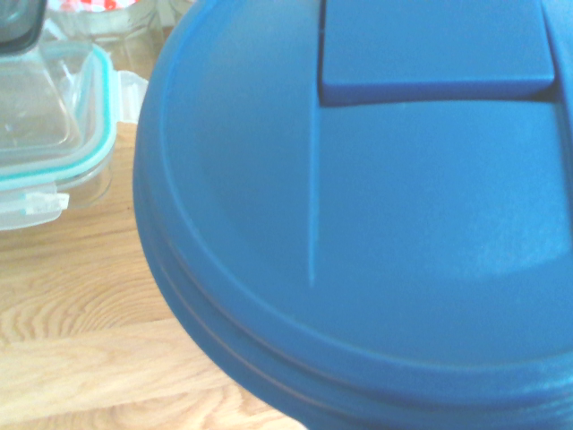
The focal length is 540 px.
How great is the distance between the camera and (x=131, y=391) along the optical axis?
35.2 cm

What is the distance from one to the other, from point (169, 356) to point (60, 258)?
0.111 metres

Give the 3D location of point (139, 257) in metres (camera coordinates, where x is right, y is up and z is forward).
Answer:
(-0.109, -0.035, 0.400)

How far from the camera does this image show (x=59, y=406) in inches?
13.58

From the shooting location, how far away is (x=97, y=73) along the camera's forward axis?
403 mm

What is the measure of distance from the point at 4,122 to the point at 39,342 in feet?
0.503

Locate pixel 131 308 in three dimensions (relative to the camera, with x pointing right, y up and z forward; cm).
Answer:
(-10.9, -6.9, 38.0)

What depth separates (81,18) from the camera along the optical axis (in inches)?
17.06

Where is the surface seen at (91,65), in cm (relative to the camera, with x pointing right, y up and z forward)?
(-14.5, 10.7, 40.6)

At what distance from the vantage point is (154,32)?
1.603 ft

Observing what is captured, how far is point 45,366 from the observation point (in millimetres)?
357

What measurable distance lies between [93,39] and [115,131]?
0.374 ft

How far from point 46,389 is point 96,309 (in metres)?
0.058

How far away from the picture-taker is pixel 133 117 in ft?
1.302

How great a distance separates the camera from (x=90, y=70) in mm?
405

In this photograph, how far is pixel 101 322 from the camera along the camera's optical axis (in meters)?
0.374

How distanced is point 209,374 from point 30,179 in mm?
174

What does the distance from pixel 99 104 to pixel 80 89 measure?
0.026m
